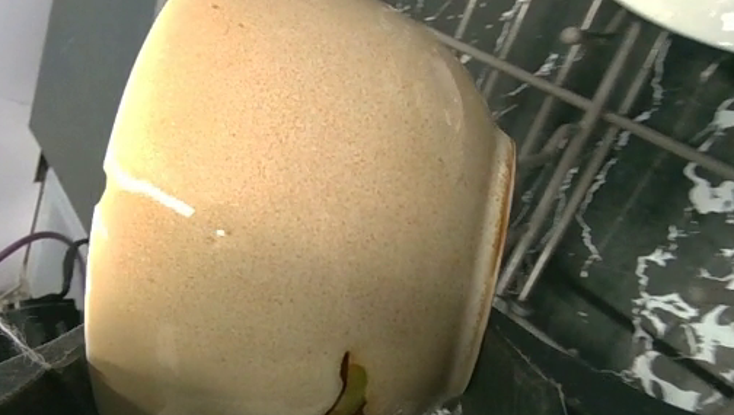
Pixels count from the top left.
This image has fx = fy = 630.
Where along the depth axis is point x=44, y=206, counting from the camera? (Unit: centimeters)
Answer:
74.3
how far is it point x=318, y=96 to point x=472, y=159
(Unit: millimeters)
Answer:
29
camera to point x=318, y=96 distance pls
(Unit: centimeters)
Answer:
10.1
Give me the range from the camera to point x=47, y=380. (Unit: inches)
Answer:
3.5
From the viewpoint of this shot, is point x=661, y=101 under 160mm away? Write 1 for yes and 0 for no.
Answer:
0
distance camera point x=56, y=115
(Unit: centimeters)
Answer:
59.2
